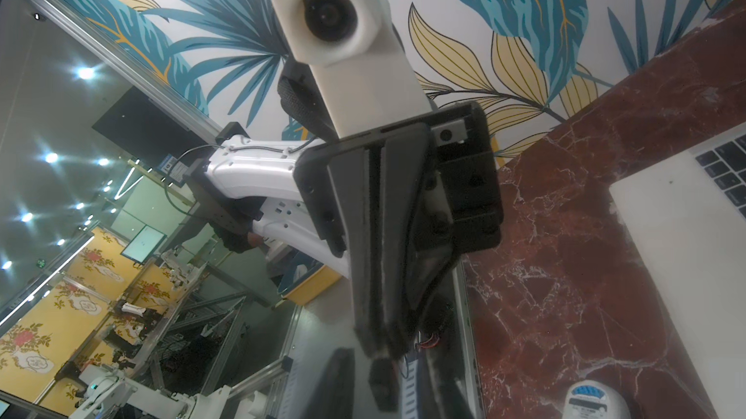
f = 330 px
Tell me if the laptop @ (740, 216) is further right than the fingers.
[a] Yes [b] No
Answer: [a]
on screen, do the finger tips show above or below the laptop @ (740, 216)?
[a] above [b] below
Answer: [b]
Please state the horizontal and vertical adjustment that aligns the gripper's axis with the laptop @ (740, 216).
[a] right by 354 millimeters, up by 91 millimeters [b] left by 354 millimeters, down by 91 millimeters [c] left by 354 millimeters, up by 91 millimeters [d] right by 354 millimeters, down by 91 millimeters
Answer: [d]
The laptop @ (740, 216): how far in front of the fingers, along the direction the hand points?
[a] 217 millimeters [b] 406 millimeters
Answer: [a]
